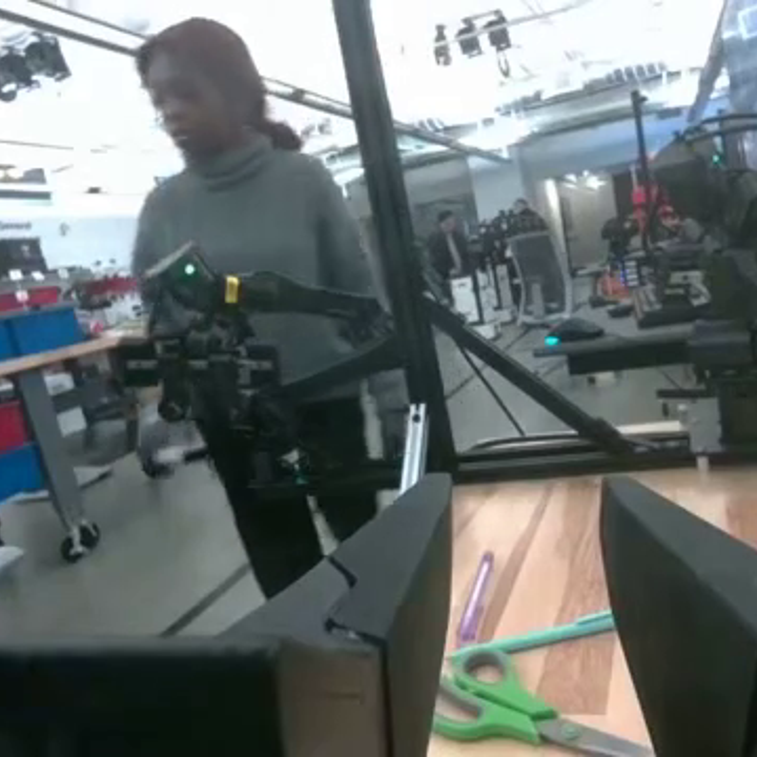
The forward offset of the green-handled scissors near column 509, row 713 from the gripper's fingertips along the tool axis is 0.220 meters.
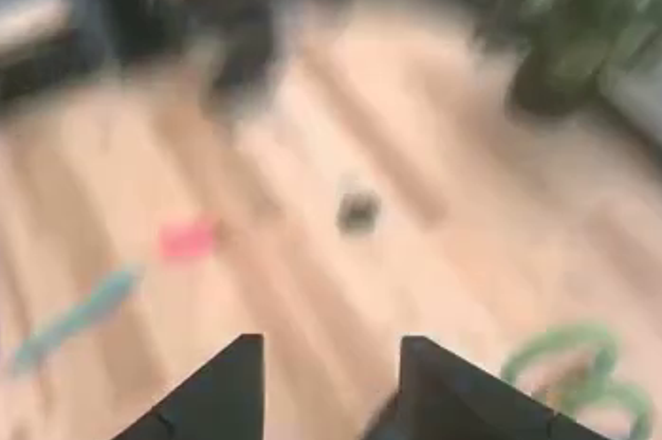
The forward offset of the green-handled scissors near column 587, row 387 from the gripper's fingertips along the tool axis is 0.314 meters.
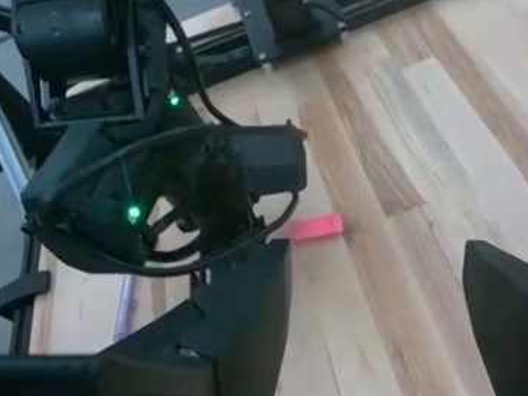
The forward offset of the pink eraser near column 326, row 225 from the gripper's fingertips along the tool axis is 0.321 meters.
